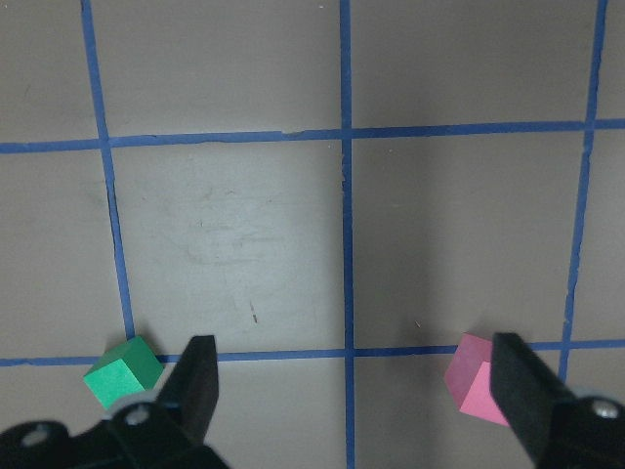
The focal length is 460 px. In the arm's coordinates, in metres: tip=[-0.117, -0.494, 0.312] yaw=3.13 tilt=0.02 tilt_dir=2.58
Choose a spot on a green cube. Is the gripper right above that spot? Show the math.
Green cube: pixel (129, 368)
Where the gripper would land: (332, 204)
Error right in the image ≈ -0.206 m
Error up in the image ≈ -0.154 m
Image right, in the arm's axes = (cos(yaw), sin(yaw)) = (cos(3.13), sin(3.13)) = (-1.000, 0.012)
Image up, in the arm's axes = (-sin(yaw), cos(yaw)) = (-0.012, -1.000)
Move = error right × image right + error up × image up = -0.206 × (-1.000, 0.012) + (-0.154) × (-0.012, -1.000) = (0.208, 0.152) m
Target = tip + move = (-0.117, -0.494) + (0.208, 0.152) = (0.091, -0.342) m
Length of the move = √(0.208² + 0.152²) = 0.258 m
Lined up (within 0.02 m)? 0.258 ≥ 0.02, so no
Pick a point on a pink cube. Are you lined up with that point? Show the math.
Pink cube: pixel (467, 376)
Where the gripper would land: (332, 204)
Error right in the image ≈ 0.133 m
Error up in the image ≈ -0.171 m
Image right, in the arm's axes = (cos(yaw), sin(yaw)) = (cos(3.13), sin(3.13)) = (-1.000, 0.012)
Image up, in the arm's axes = (-sin(yaw), cos(yaw)) = (-0.012, -1.000)
Move = error right × image right + error up × image up = 0.133 × (-1.000, 0.012) + (-0.171) × (-0.012, -1.000) = (-0.131, 0.173) m
Target = tip + move = (-0.117, -0.494) + (-0.131, 0.173) = (-0.248, -0.321) m
Length of the move = √((-0.131)² + 0.173²) = 0.217 m
Lined up (within 0.02 m)? 0.217 ≥ 0.02, so no
